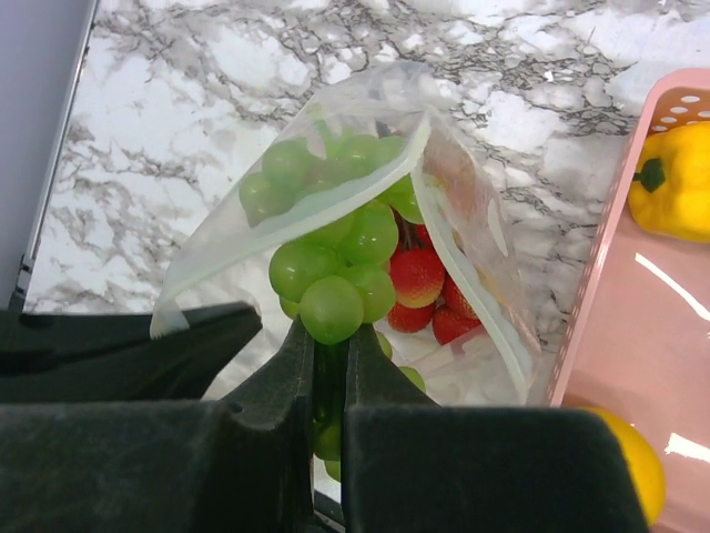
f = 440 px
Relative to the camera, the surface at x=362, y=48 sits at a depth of 37.3cm.
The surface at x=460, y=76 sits 34.9cm from the camera.
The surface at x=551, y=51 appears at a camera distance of 32.8cm.
